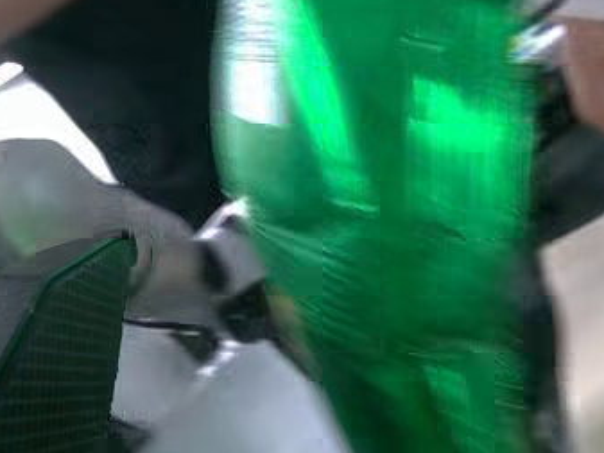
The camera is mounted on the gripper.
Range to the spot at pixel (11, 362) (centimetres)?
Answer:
6.6
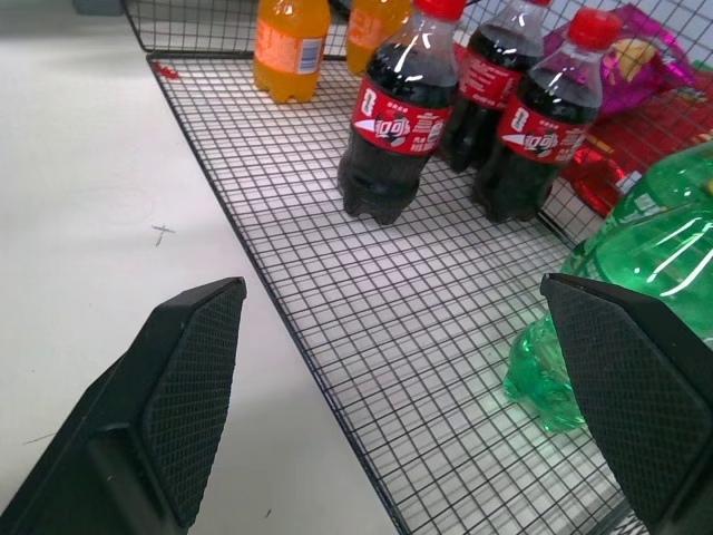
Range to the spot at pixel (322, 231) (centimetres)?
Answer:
31.3
